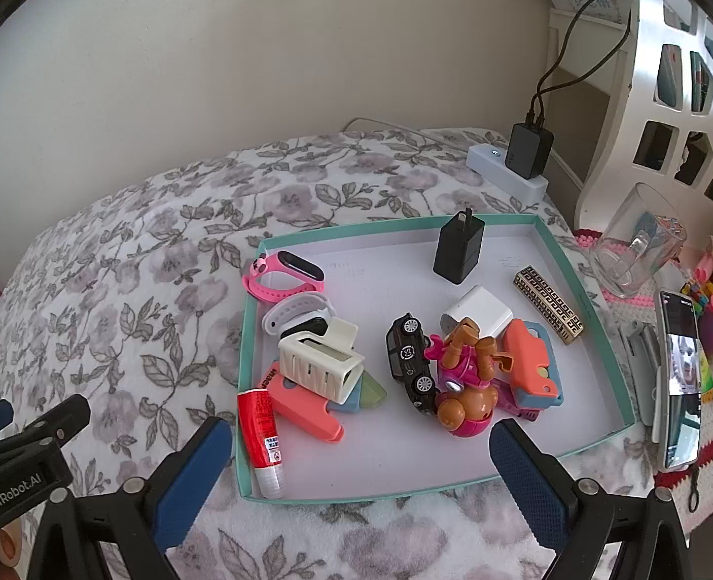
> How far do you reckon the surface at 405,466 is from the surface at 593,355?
18.4 centimeters
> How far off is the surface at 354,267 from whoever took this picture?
29.3 centimeters
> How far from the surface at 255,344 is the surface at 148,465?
14.8 centimeters
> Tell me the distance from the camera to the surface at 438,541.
14.8 centimeters
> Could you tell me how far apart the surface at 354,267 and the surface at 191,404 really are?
19.3 centimeters
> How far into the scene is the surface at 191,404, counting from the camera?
22.5 centimeters
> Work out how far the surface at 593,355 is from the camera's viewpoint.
20.6 centimeters
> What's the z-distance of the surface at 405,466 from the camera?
18.2 centimeters
